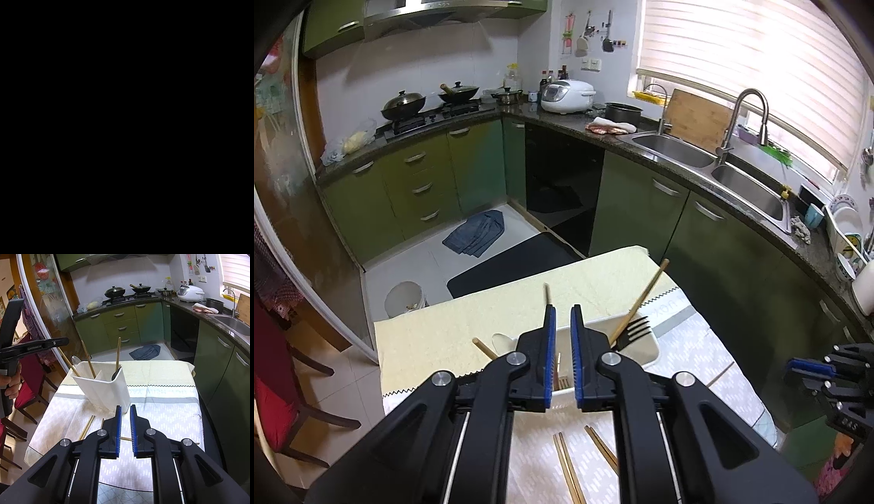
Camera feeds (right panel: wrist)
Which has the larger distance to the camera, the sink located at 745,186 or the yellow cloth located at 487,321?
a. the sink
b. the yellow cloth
a

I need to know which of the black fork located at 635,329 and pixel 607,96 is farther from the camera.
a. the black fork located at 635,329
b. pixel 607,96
b

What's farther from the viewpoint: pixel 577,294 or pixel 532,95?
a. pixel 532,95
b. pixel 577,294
a

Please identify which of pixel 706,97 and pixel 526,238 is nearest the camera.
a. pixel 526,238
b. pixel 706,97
b

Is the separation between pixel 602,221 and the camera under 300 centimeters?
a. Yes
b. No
a

